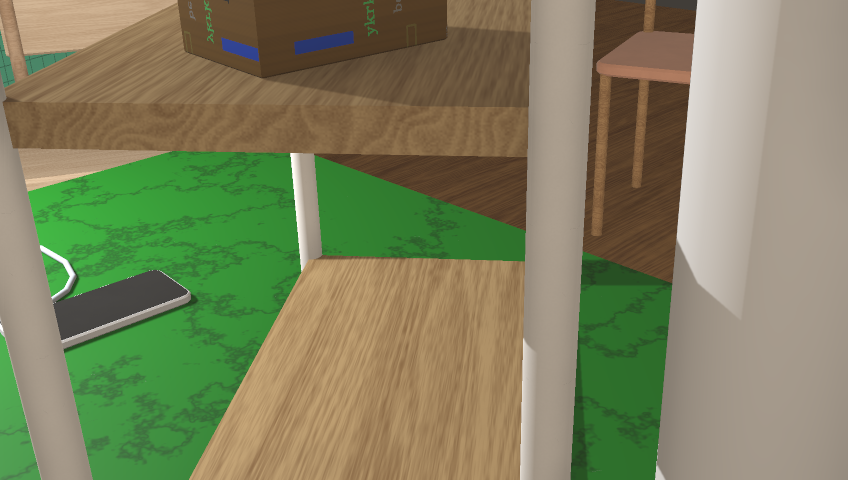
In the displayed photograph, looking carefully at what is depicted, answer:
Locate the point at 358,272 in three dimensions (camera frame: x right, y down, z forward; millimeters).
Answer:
(-58, 29, 803)

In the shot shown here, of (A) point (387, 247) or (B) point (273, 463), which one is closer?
(B) point (273, 463)

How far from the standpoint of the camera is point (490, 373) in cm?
65.0

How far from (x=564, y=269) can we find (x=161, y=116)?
0.511 ft

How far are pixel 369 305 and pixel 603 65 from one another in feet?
5.230

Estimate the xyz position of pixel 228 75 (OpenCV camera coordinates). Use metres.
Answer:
(-0.078, -0.066, 0.359)

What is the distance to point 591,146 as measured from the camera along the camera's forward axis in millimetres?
3030

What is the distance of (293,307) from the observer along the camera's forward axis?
74.7 centimetres

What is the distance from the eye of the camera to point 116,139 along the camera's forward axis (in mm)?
333

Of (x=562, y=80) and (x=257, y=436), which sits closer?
(x=562, y=80)

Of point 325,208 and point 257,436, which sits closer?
point 257,436

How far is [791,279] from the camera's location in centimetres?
23.6

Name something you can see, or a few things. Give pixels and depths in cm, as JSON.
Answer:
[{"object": "phone", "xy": [116, 306], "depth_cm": 77.7}]

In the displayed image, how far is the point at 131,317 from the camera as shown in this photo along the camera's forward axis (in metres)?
0.762

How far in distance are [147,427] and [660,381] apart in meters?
0.372

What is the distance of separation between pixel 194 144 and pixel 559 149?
0.434ft

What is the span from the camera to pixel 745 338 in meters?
0.248

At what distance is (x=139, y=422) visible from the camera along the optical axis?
638mm
